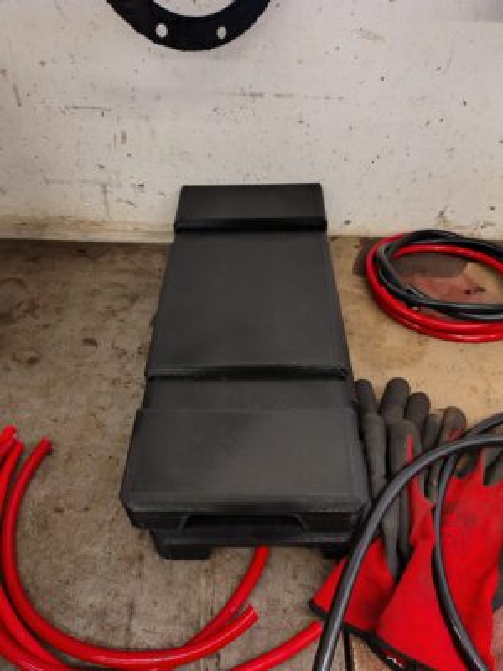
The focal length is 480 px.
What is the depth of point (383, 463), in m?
0.427
